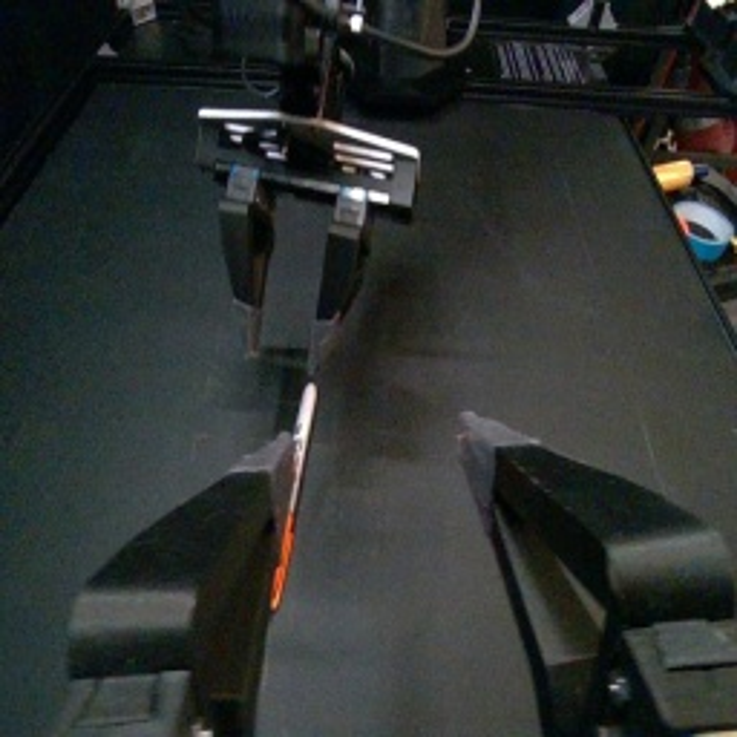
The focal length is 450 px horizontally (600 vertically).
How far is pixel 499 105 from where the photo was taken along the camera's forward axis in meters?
0.61

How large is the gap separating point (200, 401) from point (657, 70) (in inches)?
31.13

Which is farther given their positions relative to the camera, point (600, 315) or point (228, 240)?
point (600, 315)

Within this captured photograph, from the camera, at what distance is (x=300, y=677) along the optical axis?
26.6 cm

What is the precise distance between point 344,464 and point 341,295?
0.10 m

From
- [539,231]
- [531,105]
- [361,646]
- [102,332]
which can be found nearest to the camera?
[361,646]

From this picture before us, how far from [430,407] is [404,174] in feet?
0.48

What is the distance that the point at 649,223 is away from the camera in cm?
49.2

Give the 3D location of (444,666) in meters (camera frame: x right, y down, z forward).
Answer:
(0.047, 0.133, 0.272)

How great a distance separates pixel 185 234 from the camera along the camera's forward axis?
45.4 centimetres

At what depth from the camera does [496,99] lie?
612mm

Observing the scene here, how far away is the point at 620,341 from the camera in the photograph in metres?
0.41

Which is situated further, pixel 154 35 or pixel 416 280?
pixel 154 35

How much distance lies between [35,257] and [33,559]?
0.811 feet

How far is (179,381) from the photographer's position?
1.199 feet

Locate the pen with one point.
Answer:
(295, 476)

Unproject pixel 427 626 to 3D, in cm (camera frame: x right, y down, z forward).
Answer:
(3.8, 11.9, 28.3)

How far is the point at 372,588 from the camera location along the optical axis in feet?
0.96
